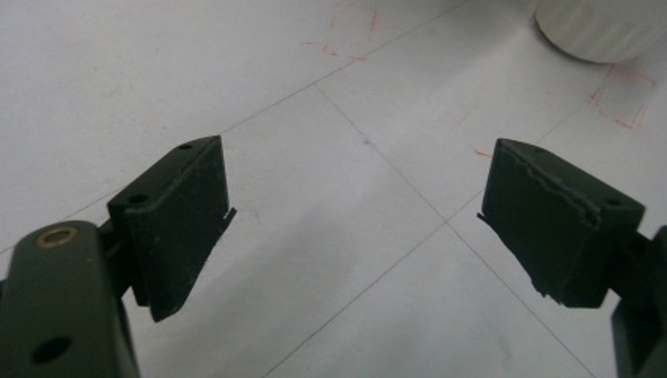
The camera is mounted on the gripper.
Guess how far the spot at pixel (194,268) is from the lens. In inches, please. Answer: about 3.3 in
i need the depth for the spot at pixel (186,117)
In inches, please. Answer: about 6.2 in
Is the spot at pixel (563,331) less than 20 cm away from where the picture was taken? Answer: yes
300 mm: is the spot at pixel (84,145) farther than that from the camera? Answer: no
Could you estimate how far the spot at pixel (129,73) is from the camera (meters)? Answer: about 0.166 m
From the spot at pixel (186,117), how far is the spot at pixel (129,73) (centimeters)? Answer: about 4.0 cm
